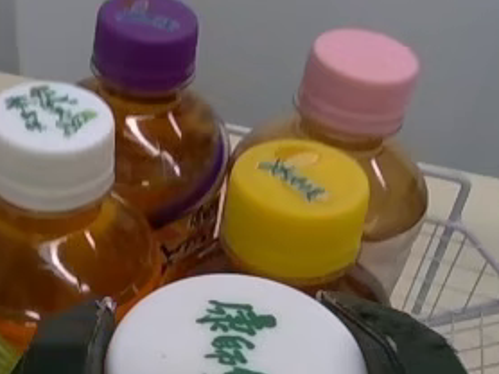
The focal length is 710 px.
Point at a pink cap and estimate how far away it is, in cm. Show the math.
Position in the image: (358, 85)
Edges: (343, 132), (373, 32)
Span in the image = sqrt((373 - 343)**2 + (132 - 32)**2) = 104 px
True span ~ 3.0 cm
Distance from the camera = focal length * true span / span in the image = 710 * 3.0 / 104 = 20.5 cm
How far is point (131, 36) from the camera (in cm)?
17.4
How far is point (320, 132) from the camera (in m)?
0.208
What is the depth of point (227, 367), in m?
0.082
